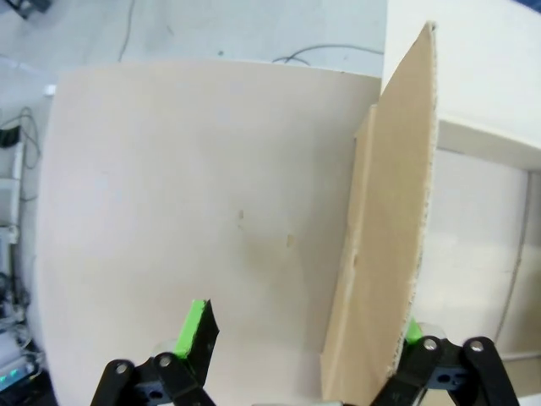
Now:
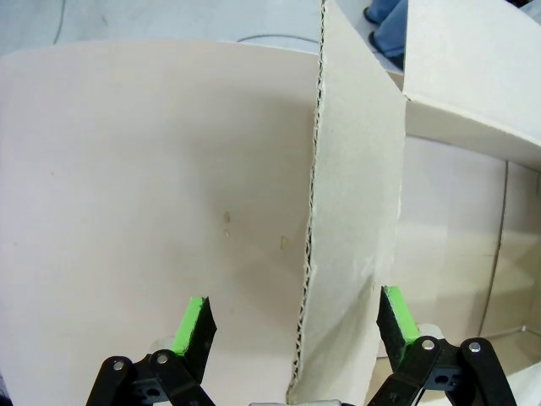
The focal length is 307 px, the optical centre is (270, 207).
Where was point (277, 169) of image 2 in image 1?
[287, 175]
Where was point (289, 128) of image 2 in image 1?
[299, 138]
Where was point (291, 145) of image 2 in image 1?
[300, 153]
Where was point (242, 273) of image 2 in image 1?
[252, 265]
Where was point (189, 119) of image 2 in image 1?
[214, 130]
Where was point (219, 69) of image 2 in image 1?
[240, 87]
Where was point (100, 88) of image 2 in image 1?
[143, 103]
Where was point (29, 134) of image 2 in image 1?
[85, 138]
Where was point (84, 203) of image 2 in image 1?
[128, 197]
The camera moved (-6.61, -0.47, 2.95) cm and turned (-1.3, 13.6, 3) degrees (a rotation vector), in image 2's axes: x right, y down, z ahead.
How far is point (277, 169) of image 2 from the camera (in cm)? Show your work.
In image 1: (287, 175)
Lens distortion: small
With the camera's turn undone = (287, 175) rotated by (1.3, -13.6, -3) degrees = (212, 168)
Shift in x = 212 − 277 = -65 px
Pixels from centre = 212 − 270 = -58 px
Depth = (focal length × move right − pixels from centre × move ahead) / shift = (307 × (-6.61) − (-58) × 2.95) / (-65) = (-2029.27 − (-171.1)) / (-65) = -1858.17 / (-65) = 28.6 cm
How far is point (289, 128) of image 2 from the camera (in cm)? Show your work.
In image 1: (299, 138)
Lens distortion: small
With the camera's turn undone = (299, 138) rotated by (1.3, -13.6, -3) degrees = (222, 131)
Shift in x = 222 − 289 = -67 px
Pixels from centre = 222 − 270 = -48 px
Depth = (focal length × move right − pixels from centre × move ahead) / shift = (307 × (-6.61) − (-48) × 2.95) / (-67) = (-2029.27 − (-141.6)) / (-67) = -1887.67 / (-67) = 28.2 cm
